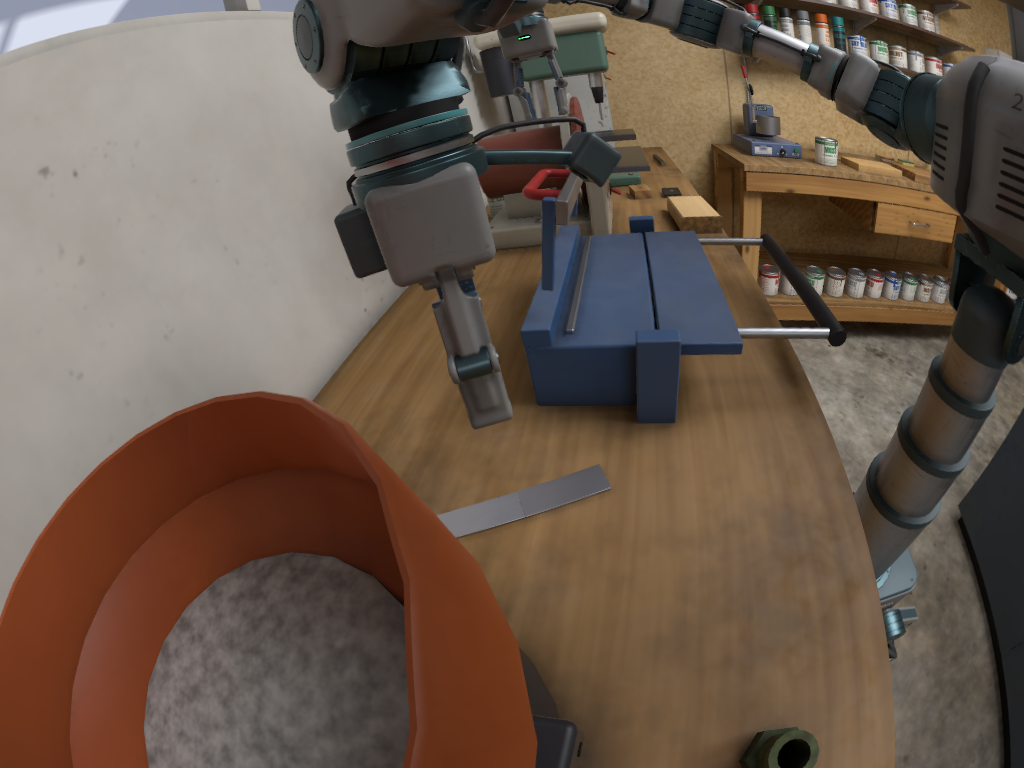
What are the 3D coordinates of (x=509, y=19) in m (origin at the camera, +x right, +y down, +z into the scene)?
(-0.001, -0.134, 0.111)

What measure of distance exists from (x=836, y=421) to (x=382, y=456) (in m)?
1.71

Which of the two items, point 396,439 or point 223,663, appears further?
point 396,439

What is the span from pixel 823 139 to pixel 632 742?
203.1cm

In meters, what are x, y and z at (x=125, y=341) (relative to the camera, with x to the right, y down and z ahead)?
(-0.384, -0.042, 0.284)

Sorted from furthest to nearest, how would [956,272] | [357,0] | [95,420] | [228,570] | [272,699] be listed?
[956,272]
[95,420]
[228,570]
[272,699]
[357,0]

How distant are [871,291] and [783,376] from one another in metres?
1.90

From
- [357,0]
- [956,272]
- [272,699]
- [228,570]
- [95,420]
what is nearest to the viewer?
[357,0]

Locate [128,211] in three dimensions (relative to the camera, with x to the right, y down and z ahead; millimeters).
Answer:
(-391, -176, 267)

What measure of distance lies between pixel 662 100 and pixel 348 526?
2.34m

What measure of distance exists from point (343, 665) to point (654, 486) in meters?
0.28

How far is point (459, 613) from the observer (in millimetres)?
89

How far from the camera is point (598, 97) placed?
1.07 meters

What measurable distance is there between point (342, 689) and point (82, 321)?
391 mm

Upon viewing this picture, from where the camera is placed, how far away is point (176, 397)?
0.35 m

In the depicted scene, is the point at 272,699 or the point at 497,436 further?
the point at 497,436

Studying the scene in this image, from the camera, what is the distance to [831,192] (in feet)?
4.08

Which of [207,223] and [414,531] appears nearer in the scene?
[414,531]

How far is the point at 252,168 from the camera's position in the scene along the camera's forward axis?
422mm

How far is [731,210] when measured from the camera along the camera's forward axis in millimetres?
1932

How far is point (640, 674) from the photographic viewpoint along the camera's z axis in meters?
0.22

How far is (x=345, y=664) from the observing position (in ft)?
0.48

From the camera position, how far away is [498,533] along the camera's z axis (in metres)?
0.34
